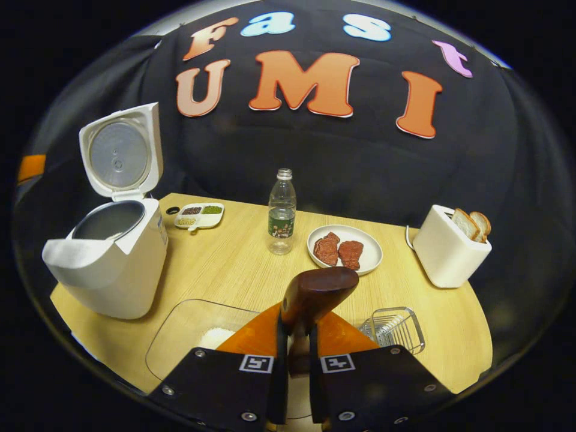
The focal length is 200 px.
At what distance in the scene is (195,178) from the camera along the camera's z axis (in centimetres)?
82.0

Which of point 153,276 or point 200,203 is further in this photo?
point 200,203

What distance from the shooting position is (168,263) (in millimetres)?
398

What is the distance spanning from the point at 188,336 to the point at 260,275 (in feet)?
0.717

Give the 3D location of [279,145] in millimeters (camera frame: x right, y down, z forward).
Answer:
(-30, -286, 646)

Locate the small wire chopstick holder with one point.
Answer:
(394, 330)

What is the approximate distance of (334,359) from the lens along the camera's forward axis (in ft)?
0.202

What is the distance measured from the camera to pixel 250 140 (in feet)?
2.166

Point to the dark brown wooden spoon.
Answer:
(317, 291)

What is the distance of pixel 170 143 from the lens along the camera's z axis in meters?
0.749

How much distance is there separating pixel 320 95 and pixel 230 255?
61.8 cm

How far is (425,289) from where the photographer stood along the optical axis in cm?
34.8

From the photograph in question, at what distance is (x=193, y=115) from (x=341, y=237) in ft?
2.635

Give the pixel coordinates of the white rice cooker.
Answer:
(110, 264)

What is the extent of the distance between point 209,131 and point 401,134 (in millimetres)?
726

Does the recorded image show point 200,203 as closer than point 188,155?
Yes

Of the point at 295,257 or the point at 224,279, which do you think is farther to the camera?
the point at 295,257

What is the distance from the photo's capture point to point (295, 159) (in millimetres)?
660

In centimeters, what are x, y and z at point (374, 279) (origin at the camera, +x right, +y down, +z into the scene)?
(20.1, 16.8, 39.5)

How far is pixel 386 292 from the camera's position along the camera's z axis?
1.163 ft
